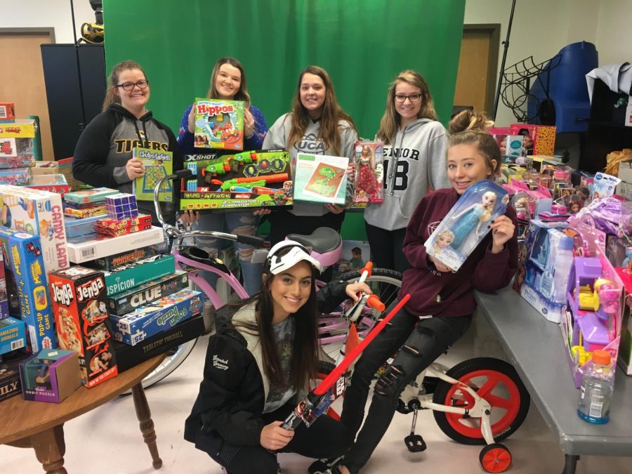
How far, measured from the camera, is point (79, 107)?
3947 millimetres

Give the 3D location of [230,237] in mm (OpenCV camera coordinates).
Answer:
(-358, 3, 2121)

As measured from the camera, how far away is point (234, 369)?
1.43m

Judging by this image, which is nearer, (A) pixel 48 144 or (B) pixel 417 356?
(B) pixel 417 356

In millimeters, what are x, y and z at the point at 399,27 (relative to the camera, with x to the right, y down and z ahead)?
(535, -1333, 3217)

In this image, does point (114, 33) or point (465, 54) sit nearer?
point (114, 33)

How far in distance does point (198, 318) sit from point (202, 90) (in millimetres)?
2287

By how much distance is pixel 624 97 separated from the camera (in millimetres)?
3111

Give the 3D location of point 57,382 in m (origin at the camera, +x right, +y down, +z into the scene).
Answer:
(-0.62, 0.35, 1.21)

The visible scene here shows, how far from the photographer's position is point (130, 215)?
59.7 inches

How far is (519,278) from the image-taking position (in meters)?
1.84

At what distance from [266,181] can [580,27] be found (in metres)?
3.34

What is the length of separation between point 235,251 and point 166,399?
0.91 m

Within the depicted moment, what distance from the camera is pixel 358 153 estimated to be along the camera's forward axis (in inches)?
97.7

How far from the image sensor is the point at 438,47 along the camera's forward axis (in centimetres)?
320

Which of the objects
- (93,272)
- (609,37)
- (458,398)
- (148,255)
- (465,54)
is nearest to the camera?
(93,272)

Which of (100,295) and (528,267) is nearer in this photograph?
(100,295)

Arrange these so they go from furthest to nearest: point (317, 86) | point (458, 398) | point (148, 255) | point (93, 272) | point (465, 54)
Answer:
point (465, 54), point (317, 86), point (458, 398), point (148, 255), point (93, 272)

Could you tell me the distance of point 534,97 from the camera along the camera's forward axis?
4027mm

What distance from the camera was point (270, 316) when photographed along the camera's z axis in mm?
1495

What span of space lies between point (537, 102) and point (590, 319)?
124 inches

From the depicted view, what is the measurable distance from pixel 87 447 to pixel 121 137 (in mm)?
1387

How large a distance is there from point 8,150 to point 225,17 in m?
2.01
